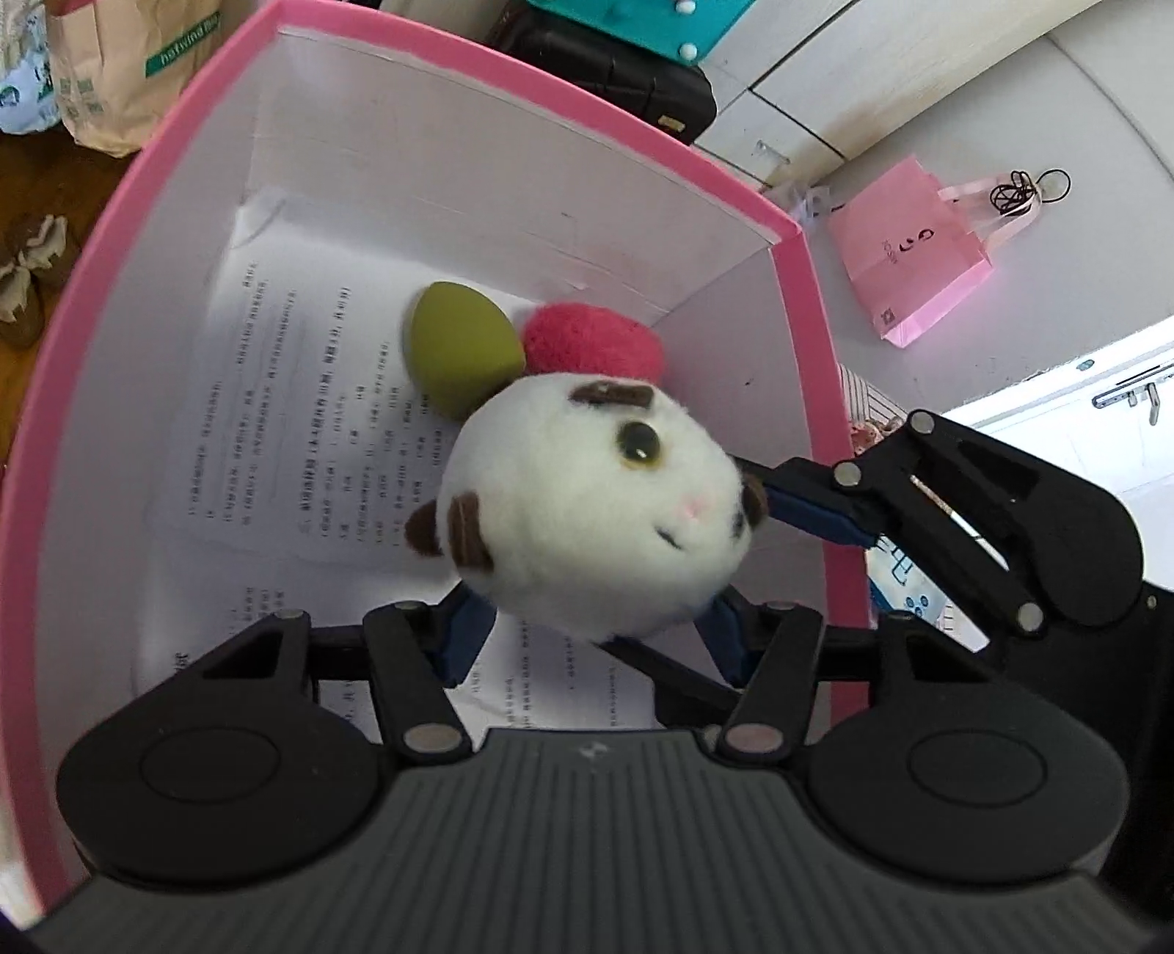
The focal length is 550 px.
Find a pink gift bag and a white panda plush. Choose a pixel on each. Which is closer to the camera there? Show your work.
Pink gift bag: pixel (915, 256), depth ≈ 82.0 cm
White panda plush: pixel (588, 508), depth ≈ 10.6 cm
Depths: 10.6 < 82.0
Closer: white panda plush
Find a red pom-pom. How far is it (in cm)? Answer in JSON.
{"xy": [585, 339], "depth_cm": 21.6}
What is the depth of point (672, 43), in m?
0.622
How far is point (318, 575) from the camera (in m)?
0.162
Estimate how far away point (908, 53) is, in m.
0.714
